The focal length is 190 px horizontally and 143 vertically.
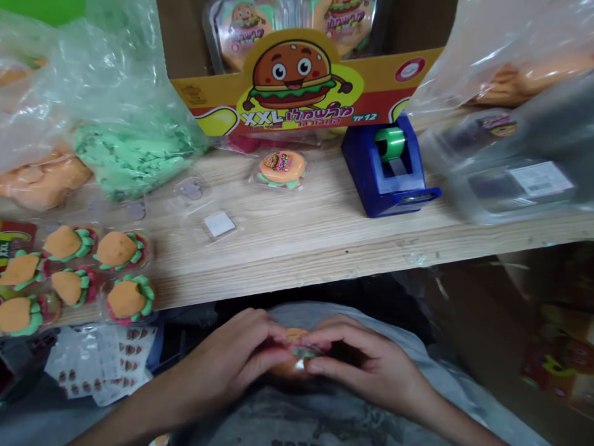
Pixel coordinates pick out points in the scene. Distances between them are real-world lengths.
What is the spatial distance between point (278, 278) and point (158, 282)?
7.17 inches

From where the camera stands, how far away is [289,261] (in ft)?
0.86

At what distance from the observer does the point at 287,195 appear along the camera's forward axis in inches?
11.36

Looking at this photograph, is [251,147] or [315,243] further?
[251,147]

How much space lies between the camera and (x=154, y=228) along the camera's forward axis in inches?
11.24

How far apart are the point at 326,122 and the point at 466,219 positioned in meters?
0.22

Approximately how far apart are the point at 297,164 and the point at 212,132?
108mm

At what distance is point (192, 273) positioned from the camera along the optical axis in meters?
0.27

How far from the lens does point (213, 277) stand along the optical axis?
0.26m

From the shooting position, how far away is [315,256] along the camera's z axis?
0.26 meters

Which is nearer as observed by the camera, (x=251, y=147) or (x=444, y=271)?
(x=251, y=147)

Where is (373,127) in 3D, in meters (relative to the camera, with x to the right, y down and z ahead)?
(0.084, -0.143, 0.231)

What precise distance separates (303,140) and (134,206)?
0.30 metres

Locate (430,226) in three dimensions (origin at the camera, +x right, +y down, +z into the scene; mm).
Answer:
(164, 6, 268)

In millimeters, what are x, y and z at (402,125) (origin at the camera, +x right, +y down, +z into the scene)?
(114, -142, 229)

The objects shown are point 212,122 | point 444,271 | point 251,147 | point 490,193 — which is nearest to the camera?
point 212,122

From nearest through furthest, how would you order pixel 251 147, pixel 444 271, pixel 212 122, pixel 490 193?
pixel 212 122
pixel 490 193
pixel 251 147
pixel 444 271

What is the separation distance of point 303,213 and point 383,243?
113 mm

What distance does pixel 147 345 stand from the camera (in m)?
0.50

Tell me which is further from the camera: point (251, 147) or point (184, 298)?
point (251, 147)

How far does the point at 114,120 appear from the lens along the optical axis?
22.6 centimetres

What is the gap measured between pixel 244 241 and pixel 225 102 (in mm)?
208

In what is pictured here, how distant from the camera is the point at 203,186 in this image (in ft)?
0.96
